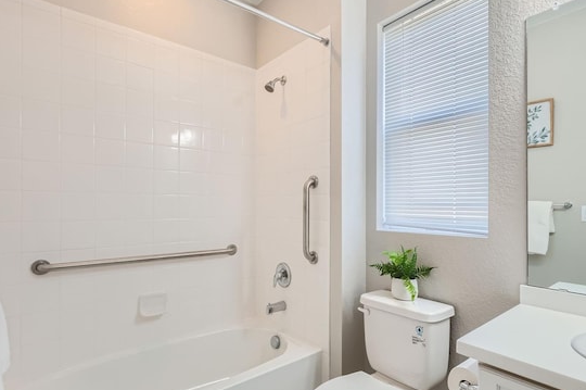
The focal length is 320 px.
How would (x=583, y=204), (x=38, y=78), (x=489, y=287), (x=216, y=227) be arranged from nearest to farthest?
(x=583, y=204), (x=489, y=287), (x=38, y=78), (x=216, y=227)

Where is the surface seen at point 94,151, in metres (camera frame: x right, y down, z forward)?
(-1.06, -0.23, 1.72)

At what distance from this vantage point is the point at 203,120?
2.11 m

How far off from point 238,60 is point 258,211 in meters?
1.08

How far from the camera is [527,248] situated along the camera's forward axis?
1226mm

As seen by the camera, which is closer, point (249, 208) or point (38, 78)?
point (38, 78)

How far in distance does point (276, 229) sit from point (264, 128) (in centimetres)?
72

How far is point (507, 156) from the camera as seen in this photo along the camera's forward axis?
4.26 feet

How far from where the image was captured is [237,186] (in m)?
2.25

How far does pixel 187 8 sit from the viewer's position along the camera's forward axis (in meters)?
2.07

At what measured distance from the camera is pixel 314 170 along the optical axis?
73.0 inches

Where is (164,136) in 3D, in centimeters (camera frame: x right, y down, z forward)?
(-78, -35, 195)

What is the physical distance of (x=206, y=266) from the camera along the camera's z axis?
6.91 ft

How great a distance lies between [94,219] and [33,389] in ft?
2.68

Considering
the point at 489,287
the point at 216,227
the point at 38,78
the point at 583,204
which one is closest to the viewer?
the point at 583,204

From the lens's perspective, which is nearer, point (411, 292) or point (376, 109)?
point (411, 292)

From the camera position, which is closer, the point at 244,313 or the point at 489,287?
the point at 489,287

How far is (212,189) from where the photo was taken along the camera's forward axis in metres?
2.14

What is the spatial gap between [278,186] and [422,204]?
91cm

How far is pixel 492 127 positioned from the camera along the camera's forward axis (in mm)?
1354

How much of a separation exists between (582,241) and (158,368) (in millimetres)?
2090

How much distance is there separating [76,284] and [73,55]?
3.86 ft

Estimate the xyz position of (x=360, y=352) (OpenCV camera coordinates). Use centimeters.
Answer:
(38, 88, 177)
